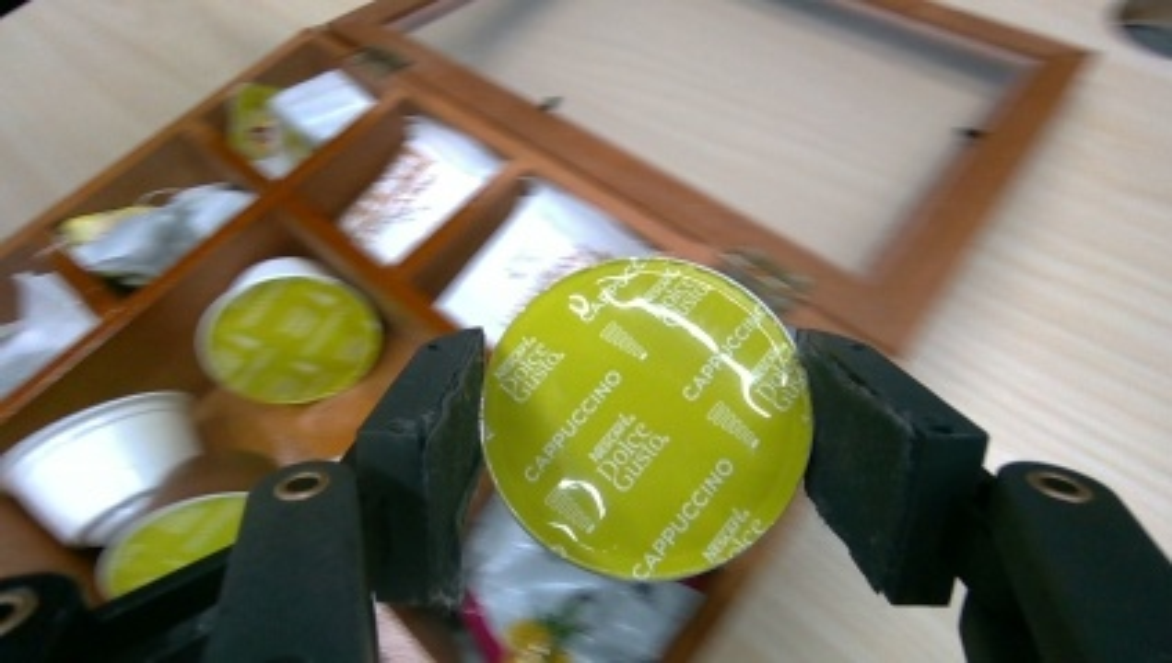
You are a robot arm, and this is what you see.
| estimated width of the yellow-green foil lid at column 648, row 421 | 4.5 cm |
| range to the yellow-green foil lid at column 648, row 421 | 8.0 cm |
